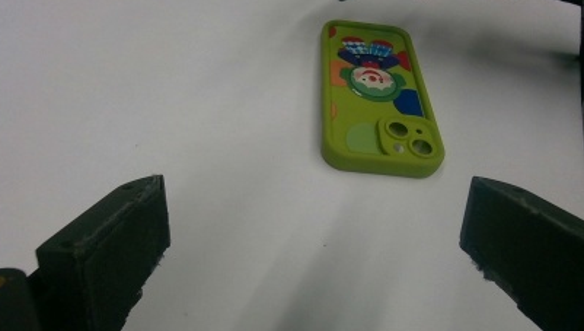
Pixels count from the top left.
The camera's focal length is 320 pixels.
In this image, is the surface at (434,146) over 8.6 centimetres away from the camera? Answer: yes
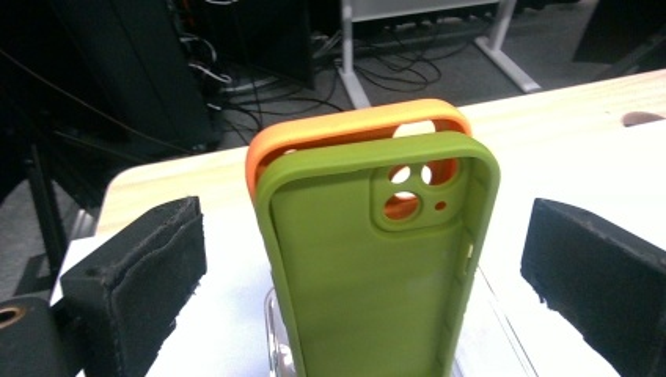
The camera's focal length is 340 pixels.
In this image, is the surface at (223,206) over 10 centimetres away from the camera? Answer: yes
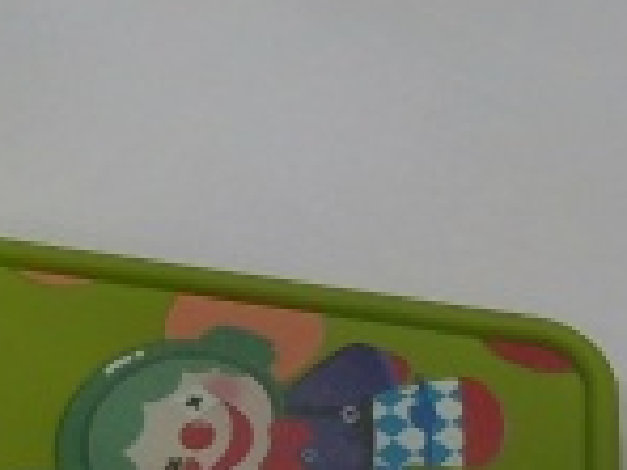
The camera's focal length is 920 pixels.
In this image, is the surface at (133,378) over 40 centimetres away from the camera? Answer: no
